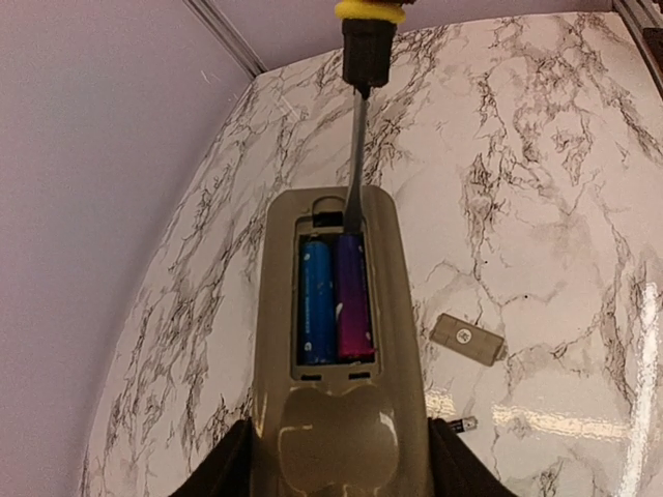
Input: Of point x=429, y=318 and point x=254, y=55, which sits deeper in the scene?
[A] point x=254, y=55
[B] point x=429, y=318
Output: [A]
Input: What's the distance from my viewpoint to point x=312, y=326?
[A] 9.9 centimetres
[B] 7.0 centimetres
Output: [A]
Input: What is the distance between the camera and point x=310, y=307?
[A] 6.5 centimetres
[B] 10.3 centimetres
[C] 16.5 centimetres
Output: [B]
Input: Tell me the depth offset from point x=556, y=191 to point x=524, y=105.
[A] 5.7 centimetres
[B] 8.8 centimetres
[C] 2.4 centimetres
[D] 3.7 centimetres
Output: [A]
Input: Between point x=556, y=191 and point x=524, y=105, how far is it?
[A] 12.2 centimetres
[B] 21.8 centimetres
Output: [A]
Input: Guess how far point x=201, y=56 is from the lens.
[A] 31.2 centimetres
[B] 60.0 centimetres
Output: [B]
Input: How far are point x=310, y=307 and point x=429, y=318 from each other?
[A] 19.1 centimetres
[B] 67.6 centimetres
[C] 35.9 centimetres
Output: [A]
